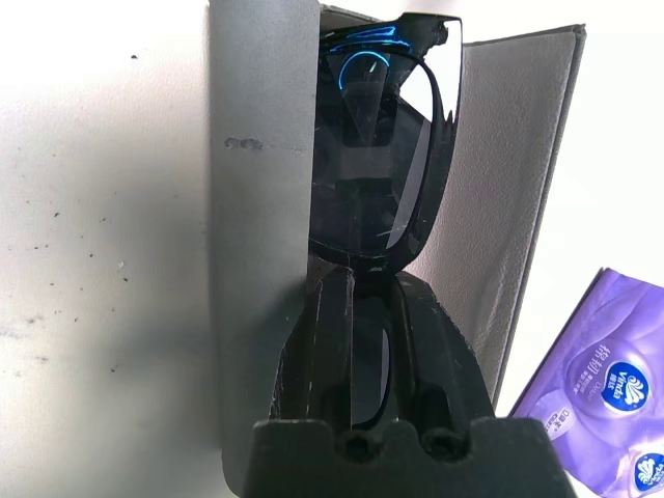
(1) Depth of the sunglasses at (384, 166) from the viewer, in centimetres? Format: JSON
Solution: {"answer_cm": 11.4}
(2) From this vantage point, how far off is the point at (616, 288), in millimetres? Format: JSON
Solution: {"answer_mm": 245}
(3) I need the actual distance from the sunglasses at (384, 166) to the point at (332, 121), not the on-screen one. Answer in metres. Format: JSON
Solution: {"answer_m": 0.019}
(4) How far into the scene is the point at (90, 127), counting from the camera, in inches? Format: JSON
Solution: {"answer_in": 4.0}
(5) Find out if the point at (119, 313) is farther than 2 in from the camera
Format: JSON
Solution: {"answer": true}
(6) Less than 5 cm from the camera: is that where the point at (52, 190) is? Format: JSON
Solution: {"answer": false}
